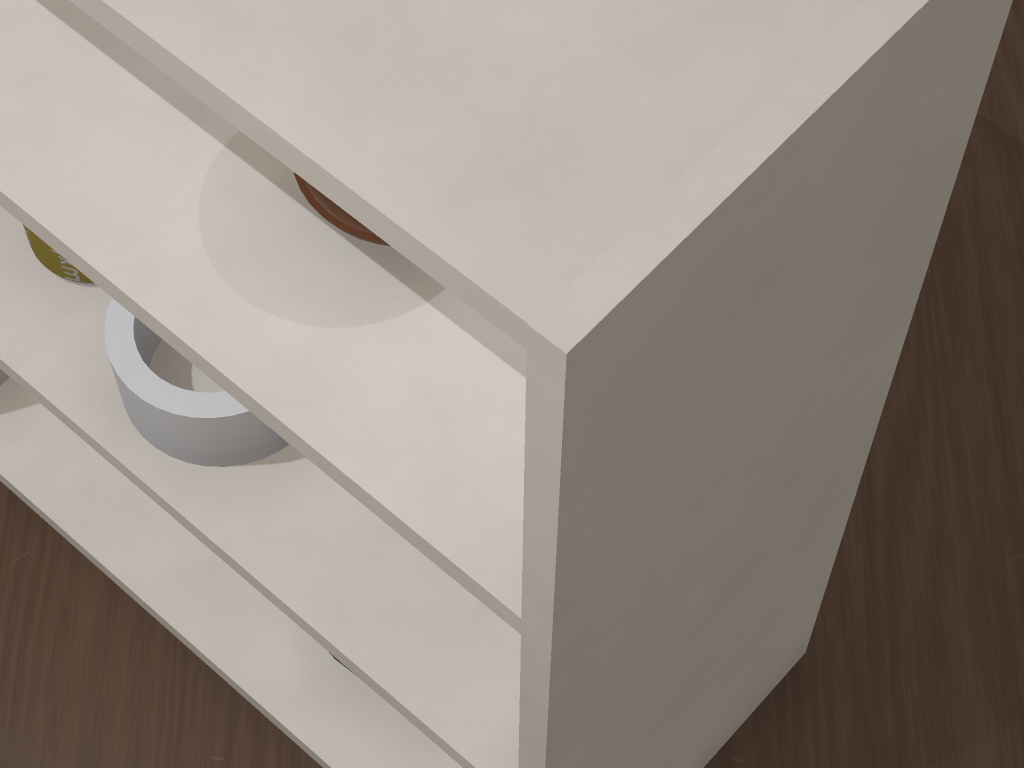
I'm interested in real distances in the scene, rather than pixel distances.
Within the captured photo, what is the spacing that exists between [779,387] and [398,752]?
1.478 feet

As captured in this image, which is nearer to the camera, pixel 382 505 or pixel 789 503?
pixel 382 505

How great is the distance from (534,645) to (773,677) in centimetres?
42.9

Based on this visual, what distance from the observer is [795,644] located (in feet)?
3.802

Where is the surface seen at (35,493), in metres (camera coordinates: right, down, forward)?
(-0.277, 0.064, 1.234)

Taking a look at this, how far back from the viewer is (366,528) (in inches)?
39.37

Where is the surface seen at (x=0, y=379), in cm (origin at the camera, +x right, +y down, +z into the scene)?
(-30.5, -0.3, 126.6)

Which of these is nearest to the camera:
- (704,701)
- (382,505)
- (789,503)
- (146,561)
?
(382,505)

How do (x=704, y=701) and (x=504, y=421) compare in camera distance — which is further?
(x=704, y=701)

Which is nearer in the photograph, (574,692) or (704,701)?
(574,692)

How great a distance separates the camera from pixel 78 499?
1232 millimetres

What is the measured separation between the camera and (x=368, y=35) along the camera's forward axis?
63.4cm

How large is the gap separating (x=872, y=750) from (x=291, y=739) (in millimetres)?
321

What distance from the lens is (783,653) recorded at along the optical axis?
3.760ft

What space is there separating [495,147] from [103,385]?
1.549ft

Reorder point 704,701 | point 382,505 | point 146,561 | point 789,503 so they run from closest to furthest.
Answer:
point 382,505 → point 789,503 → point 704,701 → point 146,561

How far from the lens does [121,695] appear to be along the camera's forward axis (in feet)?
3.895

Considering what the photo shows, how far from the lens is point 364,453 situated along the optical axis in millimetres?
792

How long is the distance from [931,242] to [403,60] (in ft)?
0.944

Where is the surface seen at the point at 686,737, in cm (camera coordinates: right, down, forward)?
(8.8, 17.8, 107.1)

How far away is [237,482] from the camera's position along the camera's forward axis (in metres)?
1.012

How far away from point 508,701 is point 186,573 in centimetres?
31.4

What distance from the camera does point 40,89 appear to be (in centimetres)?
87.6
